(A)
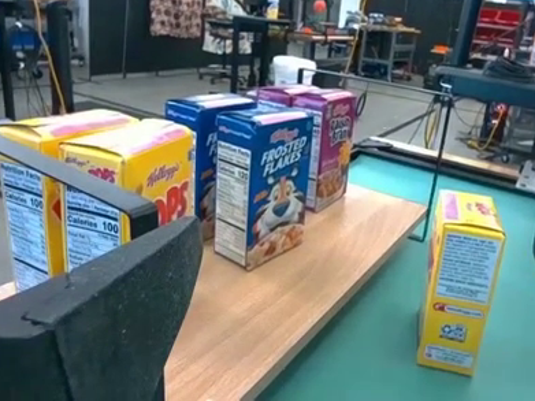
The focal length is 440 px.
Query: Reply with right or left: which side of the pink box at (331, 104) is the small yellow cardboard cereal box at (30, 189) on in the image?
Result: Left
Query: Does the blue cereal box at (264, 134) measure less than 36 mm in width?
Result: No
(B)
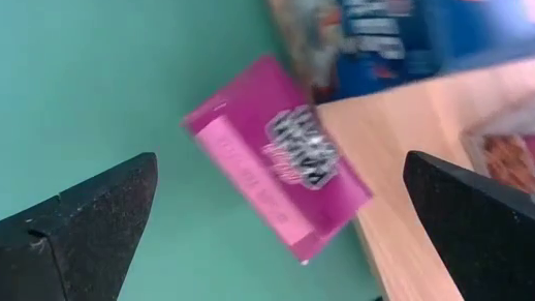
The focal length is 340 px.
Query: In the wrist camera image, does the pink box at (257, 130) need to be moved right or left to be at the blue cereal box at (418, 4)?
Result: Right
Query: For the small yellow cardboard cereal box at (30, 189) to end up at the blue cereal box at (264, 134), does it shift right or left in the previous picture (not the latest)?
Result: Right
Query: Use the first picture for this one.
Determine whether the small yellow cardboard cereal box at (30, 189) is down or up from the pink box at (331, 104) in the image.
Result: Down
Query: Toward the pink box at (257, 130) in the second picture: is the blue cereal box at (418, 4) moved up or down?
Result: Down
